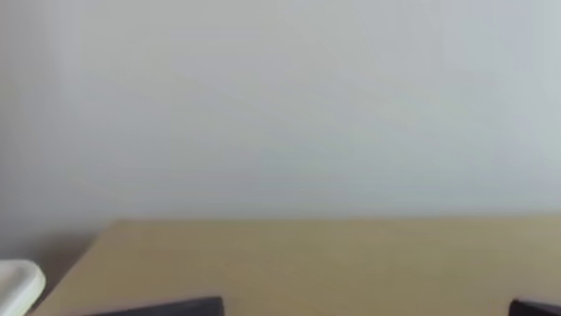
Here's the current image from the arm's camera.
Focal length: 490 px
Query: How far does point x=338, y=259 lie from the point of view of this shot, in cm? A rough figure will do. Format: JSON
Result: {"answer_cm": 47}
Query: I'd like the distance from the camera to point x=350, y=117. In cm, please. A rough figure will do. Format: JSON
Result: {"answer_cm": 66}
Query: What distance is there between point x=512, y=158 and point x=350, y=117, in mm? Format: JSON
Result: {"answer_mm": 248}
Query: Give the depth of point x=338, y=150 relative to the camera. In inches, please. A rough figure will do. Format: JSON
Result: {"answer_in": 26}
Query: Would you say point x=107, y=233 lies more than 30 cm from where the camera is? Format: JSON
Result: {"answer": true}
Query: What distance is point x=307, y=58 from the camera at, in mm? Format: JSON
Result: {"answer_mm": 640}
